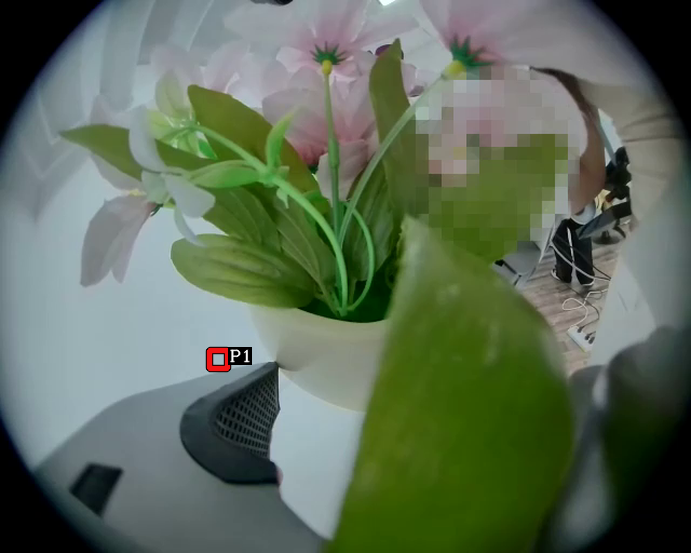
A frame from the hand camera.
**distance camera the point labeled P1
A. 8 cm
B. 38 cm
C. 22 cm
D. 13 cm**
C

